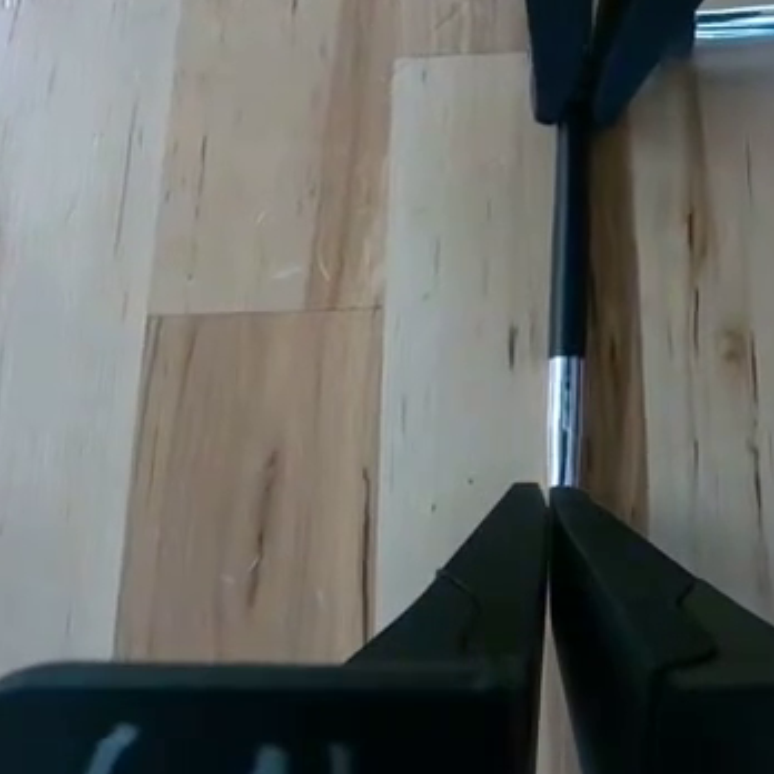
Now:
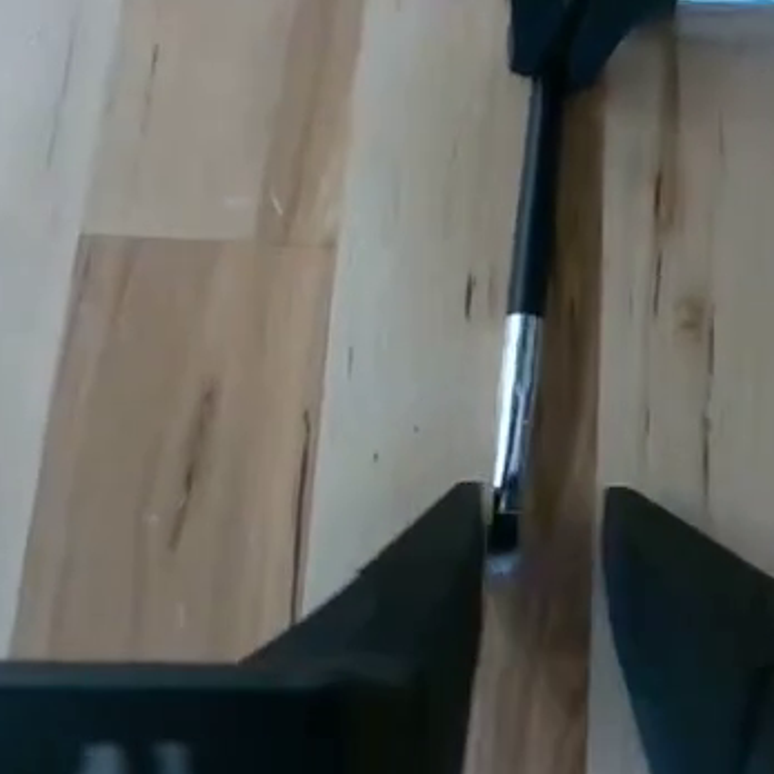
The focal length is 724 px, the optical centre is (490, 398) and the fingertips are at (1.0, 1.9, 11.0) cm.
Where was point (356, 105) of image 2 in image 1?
[392, 171]
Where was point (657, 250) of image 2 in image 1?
[693, 286]
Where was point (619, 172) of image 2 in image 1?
[650, 210]
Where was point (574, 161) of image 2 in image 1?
[605, 202]
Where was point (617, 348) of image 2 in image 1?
[660, 385]
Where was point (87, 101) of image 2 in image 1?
[147, 192]
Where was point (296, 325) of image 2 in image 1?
[350, 386]
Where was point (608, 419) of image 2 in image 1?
[656, 456]
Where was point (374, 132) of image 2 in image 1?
[411, 194]
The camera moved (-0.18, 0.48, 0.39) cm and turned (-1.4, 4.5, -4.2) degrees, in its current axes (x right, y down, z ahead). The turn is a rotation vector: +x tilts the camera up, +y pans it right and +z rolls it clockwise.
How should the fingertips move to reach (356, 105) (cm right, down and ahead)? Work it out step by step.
Same point in image 1: (392, 171)
Lens distortion: small
Without the rotation = (392, 171) rotated by (1.4, -4.5, 4.2) degrees = (350, 139)
Disparity in y = 139 - 105 = 34 px
Pixels from centre = 139 - 398 = -259 px
Depth = (focal length * move down - pixels from centre * move ahead) / disparity = (724 * 0.48 - (-259) * 0.39) / 34 = (347.52 - (-101.01)) / 34 = 448.53 / 34 = 13.2 cm
Right of the camera = (x - centre x) * depth / focal length = (356 - 490) * 13.2 / 724 = -2.4 cm
Down from the camera = (y - centre y) * depth / focal length = (105 - 398) * 13.2 / 724 = -5.3 cm
From the fingertips = (right, down, depth) - fingertips = (-2.4, -5.3, 13.2) - (1.0, 1.9, 11.0) = (-3.4, -7.2, 2.2) cm
Between the fingers? no
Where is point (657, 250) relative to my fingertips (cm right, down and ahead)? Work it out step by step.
Same point in image 1: (693, 286)
Lens distortion: small
Without the rotation = (693, 286) rotated by (1.4, -4.5, 4.2) degrees = (642, 283)
Disparity in y = 283 - 250 = 33 px
Pixels from centre = 283 - 398 = -115 px
Depth = (focal length * move down - pixels from centre * move ahead) / disparity = (724 * 0.48 - (-115) * 0.39) / 33 = (347.52 - (-44.85)) / 33 = 392.37 / 33 = 11.9 cm
Right of the camera = (x - centre x) * depth / focal length = (657 - 490) * 11.9 / 724 = 2.7 cm
Down from the camera = (y - centre y) * depth / focal length = (250 - 398) * 11.9 / 724 = -2.4 cm
From the fingertips = (right, down, depth) - fingertips = (2.7, -2.4, 11.9) - (1.0, 1.9, 11.0) = (1.7, -4.3, 0.9) cm
Between the fingers? no
